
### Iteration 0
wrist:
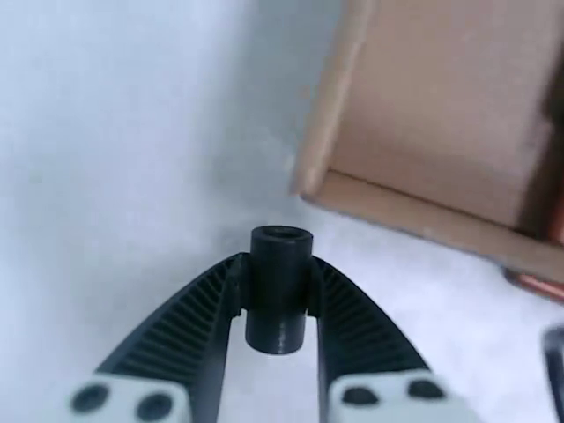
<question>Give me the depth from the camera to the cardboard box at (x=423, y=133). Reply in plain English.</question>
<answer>The camera is 12.4 cm from the cardboard box at (x=423, y=133).</answer>
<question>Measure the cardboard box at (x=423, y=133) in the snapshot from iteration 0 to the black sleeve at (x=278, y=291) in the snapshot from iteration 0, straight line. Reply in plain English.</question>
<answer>The distance is about 6.6 cm.</answer>

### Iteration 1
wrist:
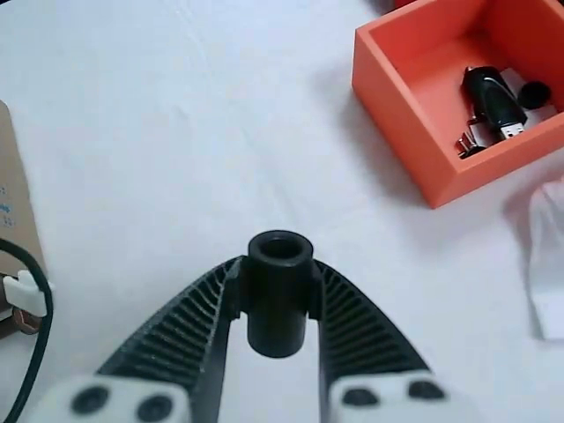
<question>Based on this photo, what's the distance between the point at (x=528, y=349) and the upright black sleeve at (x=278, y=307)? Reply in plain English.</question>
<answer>Close to 15.3 cm.</answer>

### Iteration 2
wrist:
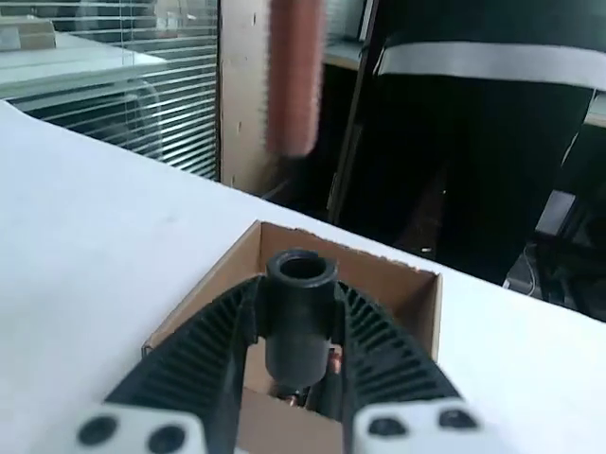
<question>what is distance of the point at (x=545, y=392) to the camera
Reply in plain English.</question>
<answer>31.5 cm or so.</answer>
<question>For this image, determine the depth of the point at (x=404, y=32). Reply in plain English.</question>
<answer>The camera is 79.0 cm from the point at (x=404, y=32).</answer>
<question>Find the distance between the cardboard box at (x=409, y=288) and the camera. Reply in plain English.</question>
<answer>Looks like 33.5 cm.</answer>
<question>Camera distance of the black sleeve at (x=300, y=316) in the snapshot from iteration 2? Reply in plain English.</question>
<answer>Depth: 12.1 cm.</answer>
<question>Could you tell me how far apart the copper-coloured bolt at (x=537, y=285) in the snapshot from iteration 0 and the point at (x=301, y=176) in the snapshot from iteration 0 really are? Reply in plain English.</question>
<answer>About 8.9 cm, straight-line.</answer>
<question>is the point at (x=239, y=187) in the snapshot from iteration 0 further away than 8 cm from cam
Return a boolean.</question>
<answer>True</answer>
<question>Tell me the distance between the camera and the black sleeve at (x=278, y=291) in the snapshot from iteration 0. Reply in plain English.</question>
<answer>12.0 cm or so.</answer>
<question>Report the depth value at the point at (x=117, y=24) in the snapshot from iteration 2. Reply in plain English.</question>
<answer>Roughly 85.0 cm.</answer>
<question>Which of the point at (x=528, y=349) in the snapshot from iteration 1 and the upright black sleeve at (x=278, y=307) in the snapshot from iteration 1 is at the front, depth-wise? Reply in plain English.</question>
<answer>The upright black sleeve at (x=278, y=307) in the snapshot from iteration 1 is the nearer one.</answer>
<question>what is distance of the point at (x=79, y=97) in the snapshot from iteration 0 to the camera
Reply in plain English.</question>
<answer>Roughly 13.6 cm.</answer>
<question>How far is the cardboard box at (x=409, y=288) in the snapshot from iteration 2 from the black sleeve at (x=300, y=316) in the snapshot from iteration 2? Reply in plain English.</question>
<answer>Close to 23.0 cm.</answer>
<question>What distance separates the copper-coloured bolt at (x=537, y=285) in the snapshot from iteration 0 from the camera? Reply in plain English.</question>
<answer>Roughly 12.4 cm.</answer>
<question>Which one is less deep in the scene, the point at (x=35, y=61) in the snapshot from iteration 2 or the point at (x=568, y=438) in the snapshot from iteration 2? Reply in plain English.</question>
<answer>The point at (x=568, y=438) in the snapshot from iteration 2 is nearer the lens.</answer>
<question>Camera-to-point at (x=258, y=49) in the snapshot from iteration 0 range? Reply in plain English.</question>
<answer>It's about 12.5 cm away.</answer>
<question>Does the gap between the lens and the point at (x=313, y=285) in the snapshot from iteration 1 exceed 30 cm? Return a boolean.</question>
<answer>False</answer>
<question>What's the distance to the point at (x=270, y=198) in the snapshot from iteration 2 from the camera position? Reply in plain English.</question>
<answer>About 146.4 cm.</answer>
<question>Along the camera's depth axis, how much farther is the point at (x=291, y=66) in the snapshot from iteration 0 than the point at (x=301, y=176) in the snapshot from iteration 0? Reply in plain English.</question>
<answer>I'd say 4.1 cm.</answer>
